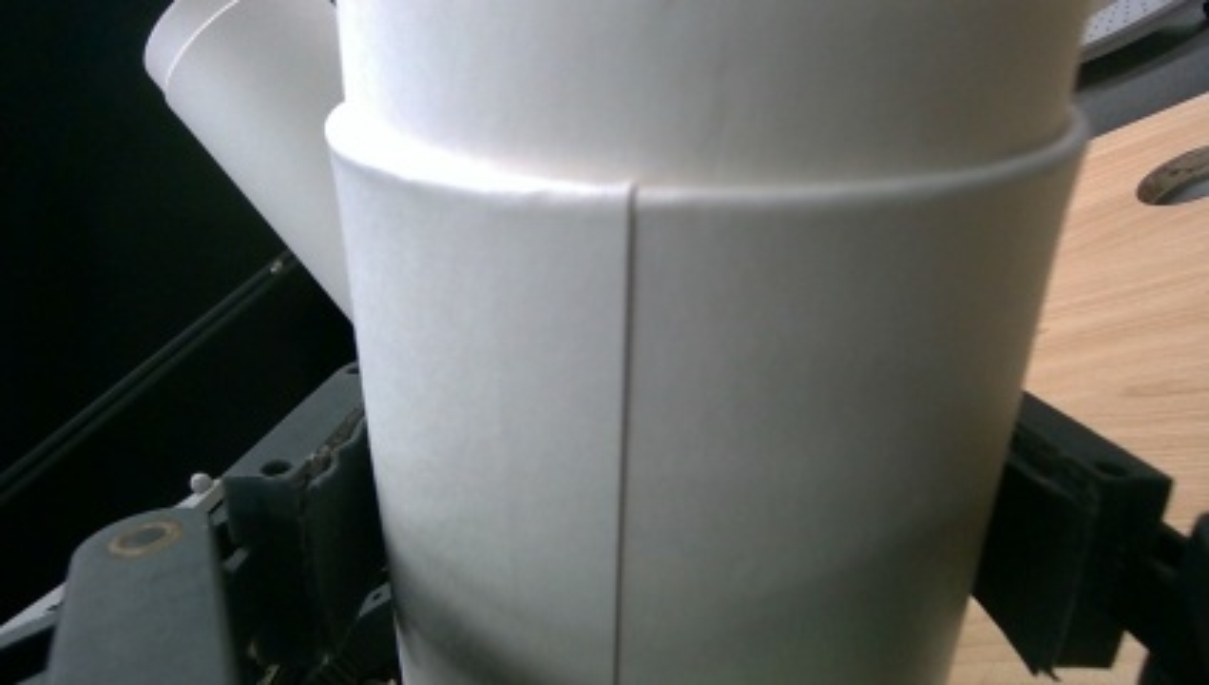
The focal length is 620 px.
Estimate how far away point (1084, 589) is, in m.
0.067
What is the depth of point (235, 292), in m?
1.233
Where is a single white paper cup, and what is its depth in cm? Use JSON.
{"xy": [685, 401], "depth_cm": 4.9}
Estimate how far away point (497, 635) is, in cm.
6.3
